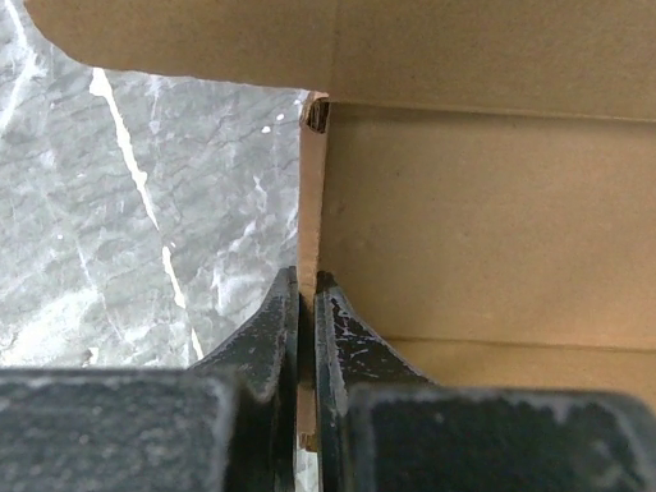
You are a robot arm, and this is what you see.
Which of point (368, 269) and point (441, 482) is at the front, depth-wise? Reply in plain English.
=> Point (441, 482).
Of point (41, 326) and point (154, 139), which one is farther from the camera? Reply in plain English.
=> It would be point (154, 139).
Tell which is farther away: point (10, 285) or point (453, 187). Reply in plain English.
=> I'd go with point (10, 285).
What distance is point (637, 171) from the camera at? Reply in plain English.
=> The depth is 165 mm.
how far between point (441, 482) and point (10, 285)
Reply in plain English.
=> The distance is about 241 mm.
